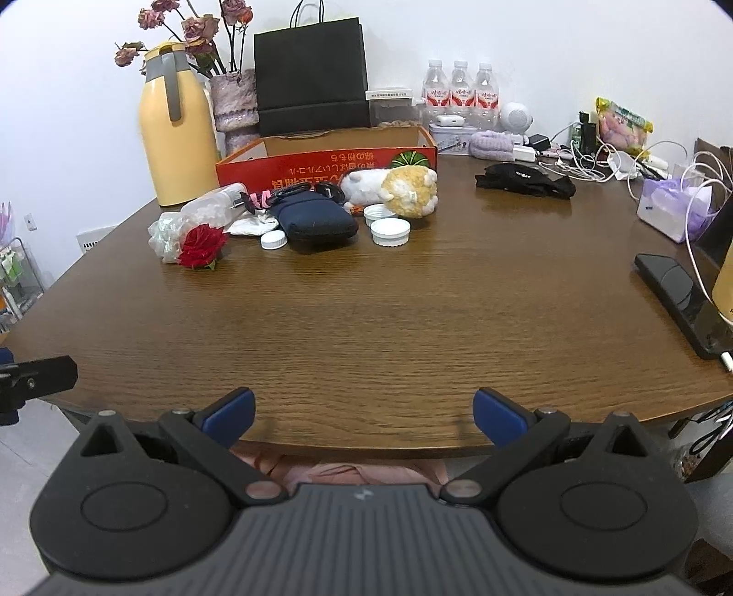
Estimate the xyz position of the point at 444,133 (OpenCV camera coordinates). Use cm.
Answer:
(16.6, -37.3, 65.5)

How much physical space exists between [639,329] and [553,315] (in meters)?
0.09

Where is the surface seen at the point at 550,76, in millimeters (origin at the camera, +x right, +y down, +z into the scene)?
(464, -584, 625)

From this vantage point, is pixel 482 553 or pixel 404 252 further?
pixel 404 252

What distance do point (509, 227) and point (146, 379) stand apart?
15.59 inches

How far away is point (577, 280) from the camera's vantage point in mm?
280

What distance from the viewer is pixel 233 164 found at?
44.7 cm

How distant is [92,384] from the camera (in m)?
0.21

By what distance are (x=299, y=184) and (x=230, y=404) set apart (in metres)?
0.34

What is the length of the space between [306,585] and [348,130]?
0.69 metres

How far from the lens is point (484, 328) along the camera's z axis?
239 mm

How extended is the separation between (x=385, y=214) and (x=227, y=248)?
0.18 meters

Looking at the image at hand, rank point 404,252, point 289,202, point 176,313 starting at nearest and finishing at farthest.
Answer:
point 176,313 < point 404,252 < point 289,202

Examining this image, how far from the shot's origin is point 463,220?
0.39m

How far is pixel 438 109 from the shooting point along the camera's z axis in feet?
2.25

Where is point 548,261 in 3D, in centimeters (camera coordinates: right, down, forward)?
(18.3, -4.6, 30.9)

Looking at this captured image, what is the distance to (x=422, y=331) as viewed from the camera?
241 millimetres

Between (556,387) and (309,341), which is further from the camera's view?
(309,341)

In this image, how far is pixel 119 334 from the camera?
0.845 feet

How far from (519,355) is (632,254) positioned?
0.851ft

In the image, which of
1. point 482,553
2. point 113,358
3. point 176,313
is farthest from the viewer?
point 176,313

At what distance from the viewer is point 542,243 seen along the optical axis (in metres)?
0.34
